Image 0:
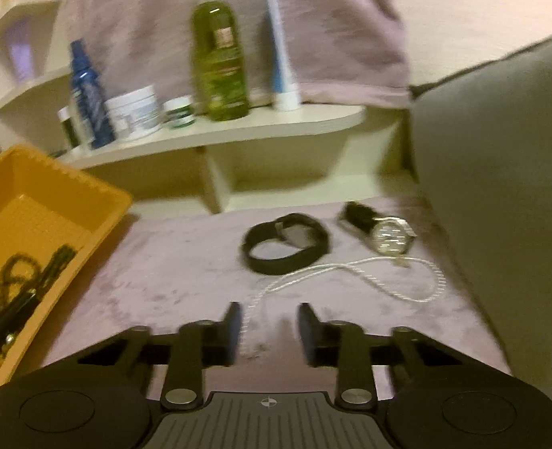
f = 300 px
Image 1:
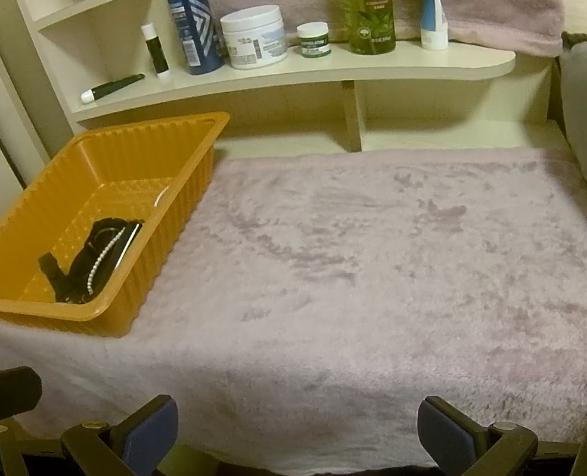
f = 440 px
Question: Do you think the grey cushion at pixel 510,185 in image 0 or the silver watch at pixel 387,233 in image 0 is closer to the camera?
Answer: The grey cushion

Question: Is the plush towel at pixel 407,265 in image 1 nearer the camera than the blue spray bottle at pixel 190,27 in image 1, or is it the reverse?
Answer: The plush towel

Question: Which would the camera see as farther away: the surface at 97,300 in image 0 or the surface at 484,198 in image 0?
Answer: The surface at 97,300 in image 0

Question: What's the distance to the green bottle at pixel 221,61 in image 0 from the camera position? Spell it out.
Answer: Two hundred seventy-four millimetres

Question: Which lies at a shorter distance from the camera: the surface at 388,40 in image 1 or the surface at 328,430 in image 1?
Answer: The surface at 328,430 in image 1

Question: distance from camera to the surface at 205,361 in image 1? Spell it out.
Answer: Three hundred five millimetres

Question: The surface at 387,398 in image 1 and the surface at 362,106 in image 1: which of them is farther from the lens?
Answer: The surface at 362,106 in image 1

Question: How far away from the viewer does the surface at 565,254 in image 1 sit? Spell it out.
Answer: Three hundred ten millimetres

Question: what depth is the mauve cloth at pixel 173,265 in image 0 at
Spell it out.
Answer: Two hundred sixty-nine millimetres

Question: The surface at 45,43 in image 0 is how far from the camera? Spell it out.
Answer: Two hundred ninety-six millimetres

